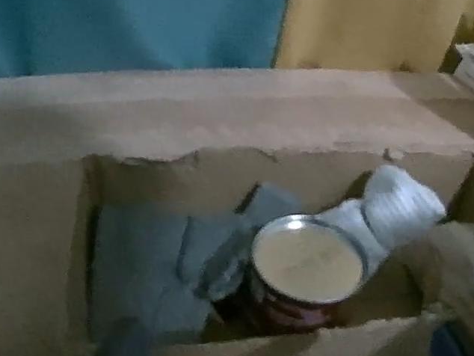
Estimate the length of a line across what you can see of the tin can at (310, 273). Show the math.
Actual span ≈ 5.3 cm
Edge pixels: (249, 273), (367, 273)
Apparent span = 367 - 249 = 118 px
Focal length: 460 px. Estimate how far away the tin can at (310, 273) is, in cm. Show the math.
Distance = focal length · actual span / apparent span = 460 · 5.3 / 118 = 20.7 cm
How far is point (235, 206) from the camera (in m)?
0.271
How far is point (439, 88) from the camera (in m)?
0.548
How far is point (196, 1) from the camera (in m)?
0.431
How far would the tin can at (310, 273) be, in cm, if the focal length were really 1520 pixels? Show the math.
Distance = focal length · actual span / apparent span = 1520 · 5.3 / 118 = 68.3 cm
